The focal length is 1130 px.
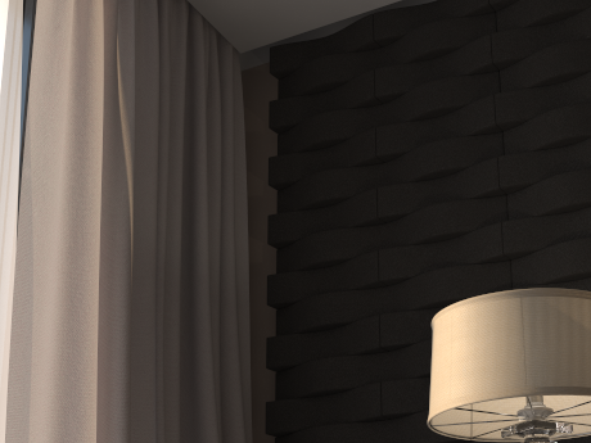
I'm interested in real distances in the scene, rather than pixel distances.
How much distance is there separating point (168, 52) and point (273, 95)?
1.75ft

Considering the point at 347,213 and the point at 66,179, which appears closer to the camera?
the point at 66,179

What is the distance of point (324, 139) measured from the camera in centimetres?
357

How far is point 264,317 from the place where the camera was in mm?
3601

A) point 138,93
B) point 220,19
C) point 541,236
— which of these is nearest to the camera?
point 541,236

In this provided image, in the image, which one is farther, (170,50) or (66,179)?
(170,50)

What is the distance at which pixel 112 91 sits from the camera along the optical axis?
10.2ft

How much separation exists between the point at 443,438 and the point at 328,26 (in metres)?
1.52

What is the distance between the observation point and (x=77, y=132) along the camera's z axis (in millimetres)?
2990

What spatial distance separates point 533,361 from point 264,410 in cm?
146

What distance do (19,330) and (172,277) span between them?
0.64 metres

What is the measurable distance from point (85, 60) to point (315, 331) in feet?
3.27

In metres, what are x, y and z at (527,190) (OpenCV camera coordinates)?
(0.65, -0.09, 3.12)

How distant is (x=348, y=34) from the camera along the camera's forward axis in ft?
12.1

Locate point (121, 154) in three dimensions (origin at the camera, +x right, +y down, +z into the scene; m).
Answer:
(-0.44, -0.17, 3.06)

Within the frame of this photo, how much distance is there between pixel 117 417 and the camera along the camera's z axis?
9.06 feet

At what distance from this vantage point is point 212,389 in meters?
3.16

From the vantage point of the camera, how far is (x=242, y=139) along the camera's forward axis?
3.78 meters

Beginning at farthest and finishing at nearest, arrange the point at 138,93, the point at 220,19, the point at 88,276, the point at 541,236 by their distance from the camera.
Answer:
the point at 220,19 → the point at 138,93 → the point at 541,236 → the point at 88,276

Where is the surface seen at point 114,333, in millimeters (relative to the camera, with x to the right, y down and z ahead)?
(-433, 275, 2852)

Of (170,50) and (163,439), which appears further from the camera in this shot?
(170,50)

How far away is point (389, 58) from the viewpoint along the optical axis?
358cm

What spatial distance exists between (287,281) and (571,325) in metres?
1.41
